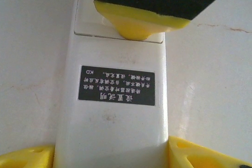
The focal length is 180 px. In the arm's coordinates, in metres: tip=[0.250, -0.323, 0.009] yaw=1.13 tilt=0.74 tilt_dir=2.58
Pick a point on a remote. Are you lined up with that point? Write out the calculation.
Remote: at (113, 122)
Where the gripper would land if lowered vertically: (107, 147)
Gap right in the image ≈ 0.000 m
Gap up in the image ≈ 0.011 m
Image right, in the arm's axes = (cos(yaw), sin(yaw)) = (cos(1.13), sin(1.13)) = (0.427, 0.904)
Image up, in the arm's axes = (-sin(yaw), cos(yaw)) = (-0.904, 0.427)
Move = gap right × image right + gap up × image up = 0.000 × (0.427, 0.904) + 0.011 × (-0.904, 0.427) = (-0.010, 0.005) m
Target = tip + move = (0.250, -0.323) + (-0.010, 0.005) = (0.240, -0.318) m
Length of the move = √((-0.010)² + 0.005²) = 0.011 m
Lined up (within 0.02 m)? 0.011 < 0.02, so yes
